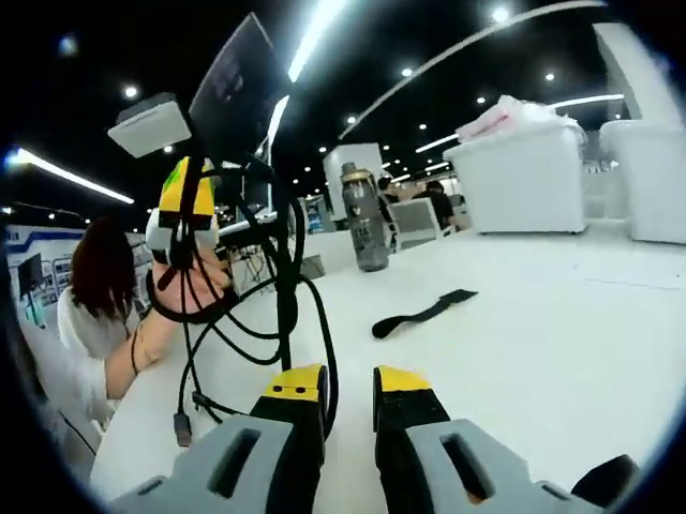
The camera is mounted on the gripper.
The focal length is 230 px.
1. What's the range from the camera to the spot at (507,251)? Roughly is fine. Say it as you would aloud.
Thirty-nine centimetres.
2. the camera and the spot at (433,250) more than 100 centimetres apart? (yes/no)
No.
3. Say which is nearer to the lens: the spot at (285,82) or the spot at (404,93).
The spot at (285,82).
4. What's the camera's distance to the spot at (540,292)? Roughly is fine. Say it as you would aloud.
Twenty centimetres.
